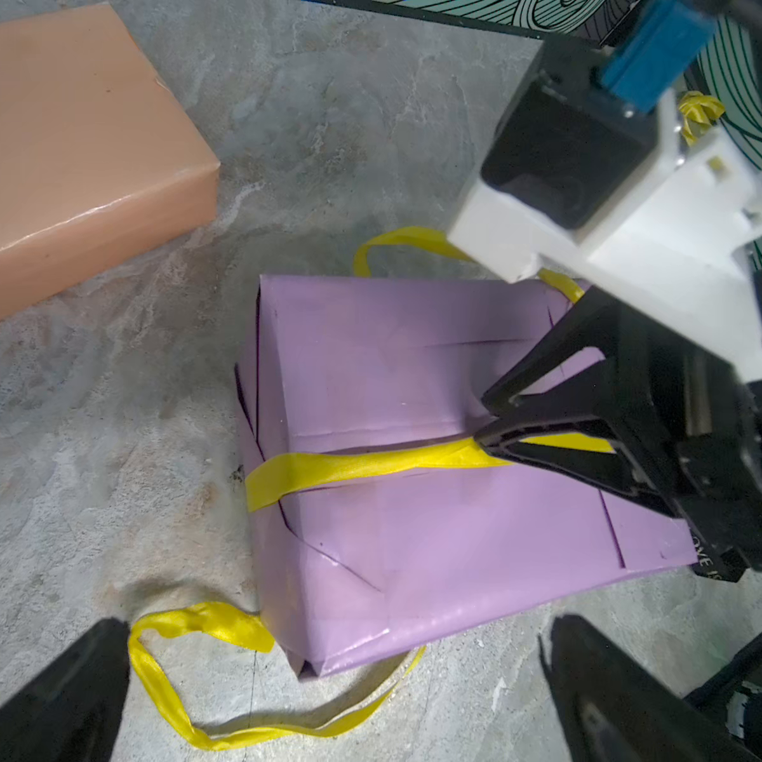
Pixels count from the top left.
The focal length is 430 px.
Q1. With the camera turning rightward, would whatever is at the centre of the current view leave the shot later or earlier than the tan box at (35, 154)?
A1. later

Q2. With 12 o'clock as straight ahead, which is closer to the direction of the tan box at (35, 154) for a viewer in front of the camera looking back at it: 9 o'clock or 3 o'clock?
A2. 3 o'clock

